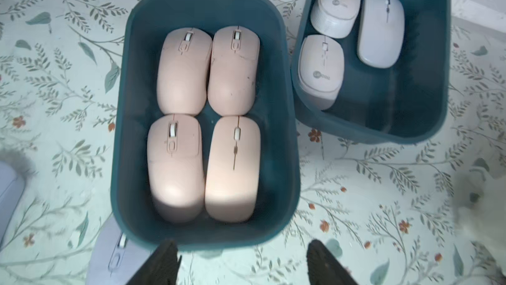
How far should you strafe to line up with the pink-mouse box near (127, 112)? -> Looks like 117 millimetres left.
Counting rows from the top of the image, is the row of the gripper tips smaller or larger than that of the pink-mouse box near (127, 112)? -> The row number is larger for the gripper tips.
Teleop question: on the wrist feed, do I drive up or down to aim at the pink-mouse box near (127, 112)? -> Up.
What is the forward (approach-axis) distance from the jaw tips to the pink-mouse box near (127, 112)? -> The pink-mouse box near (127, 112): 133 millimetres.
